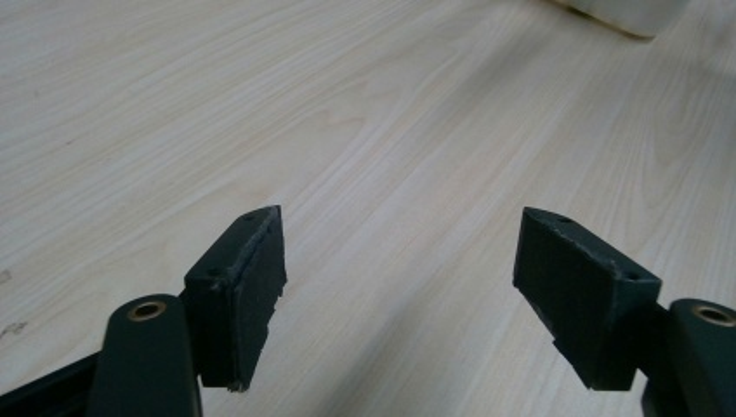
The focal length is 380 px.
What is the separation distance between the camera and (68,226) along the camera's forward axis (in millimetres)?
179

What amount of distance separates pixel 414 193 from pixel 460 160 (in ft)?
0.13

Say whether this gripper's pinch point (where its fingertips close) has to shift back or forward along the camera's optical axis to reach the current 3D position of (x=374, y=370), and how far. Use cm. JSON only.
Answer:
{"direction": "forward", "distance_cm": 4.0}

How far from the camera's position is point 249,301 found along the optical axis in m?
0.07

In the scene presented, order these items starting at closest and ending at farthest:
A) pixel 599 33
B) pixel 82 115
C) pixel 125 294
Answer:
pixel 125 294
pixel 82 115
pixel 599 33

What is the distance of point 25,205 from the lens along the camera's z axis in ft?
0.60

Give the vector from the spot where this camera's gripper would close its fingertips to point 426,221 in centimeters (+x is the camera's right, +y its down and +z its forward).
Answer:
(2.1, -0.1, 8.5)

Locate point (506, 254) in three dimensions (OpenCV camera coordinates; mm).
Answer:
(70, 23, 191)

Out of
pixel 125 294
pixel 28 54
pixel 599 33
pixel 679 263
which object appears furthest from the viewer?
pixel 599 33

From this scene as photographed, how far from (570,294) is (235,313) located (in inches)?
2.73

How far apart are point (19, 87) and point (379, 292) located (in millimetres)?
252

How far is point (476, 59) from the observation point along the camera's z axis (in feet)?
0.95

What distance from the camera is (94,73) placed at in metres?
0.24

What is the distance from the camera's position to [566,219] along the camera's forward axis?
9.5 cm

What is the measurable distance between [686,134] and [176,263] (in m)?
0.33

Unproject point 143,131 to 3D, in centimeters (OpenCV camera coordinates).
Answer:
(-13.1, -4.5, 21.8)

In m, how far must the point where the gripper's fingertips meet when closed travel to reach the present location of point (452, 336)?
0.07

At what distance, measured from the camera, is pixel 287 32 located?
0.29 meters

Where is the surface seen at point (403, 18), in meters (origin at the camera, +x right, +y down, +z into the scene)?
(0.030, -0.160, 0.316)

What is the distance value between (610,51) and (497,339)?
11.18 inches

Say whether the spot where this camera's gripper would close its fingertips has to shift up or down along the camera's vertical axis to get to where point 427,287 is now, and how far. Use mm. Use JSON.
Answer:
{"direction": "down", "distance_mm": 29}

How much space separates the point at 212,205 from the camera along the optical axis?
193 millimetres

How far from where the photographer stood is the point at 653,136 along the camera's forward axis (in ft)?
0.84

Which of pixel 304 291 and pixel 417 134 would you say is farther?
pixel 417 134

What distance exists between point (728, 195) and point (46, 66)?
437mm

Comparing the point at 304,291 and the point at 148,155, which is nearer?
the point at 304,291

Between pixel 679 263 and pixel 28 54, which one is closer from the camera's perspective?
pixel 679 263
